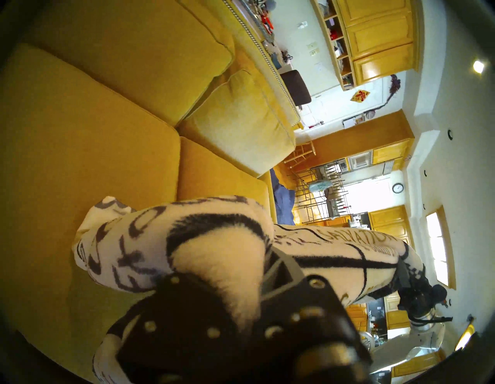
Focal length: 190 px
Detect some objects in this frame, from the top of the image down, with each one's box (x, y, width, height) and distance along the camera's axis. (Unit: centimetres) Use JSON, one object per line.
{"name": "yellow cushion", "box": [25, 0, 209, 126], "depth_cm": 43.8}
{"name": "yellow cushion", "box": [196, 0, 104, 126], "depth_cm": 56.2}
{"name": "wooden cabinet", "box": [347, 12, 67, 48], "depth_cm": 147.0}
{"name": "wooden cabinet", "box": [354, 43, 60, 42], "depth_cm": 181.3}
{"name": "yellow cushion", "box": [178, 51, 117, 126], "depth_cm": 72.8}
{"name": "dark brown chair", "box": [280, 70, 31, 36], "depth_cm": 159.7}
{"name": "yellow cushion", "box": [177, 137, 93, 76], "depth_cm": 64.4}
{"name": "wooden cabinet", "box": [373, 140, 36, 25], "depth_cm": 329.2}
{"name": "wooden chair", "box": [283, 141, 33, 28], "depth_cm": 368.5}
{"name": "microwave", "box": [347, 151, 26, 20], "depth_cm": 364.3}
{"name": "blue cloth", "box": [270, 169, 25, 56], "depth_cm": 313.1}
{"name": "round wall clock", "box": [392, 183, 12, 11], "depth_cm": 437.2}
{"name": "wooden cabinet", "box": [368, 205, 46, 42], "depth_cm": 474.3}
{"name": "wooden cabinet", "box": [386, 310, 24, 19], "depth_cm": 401.7}

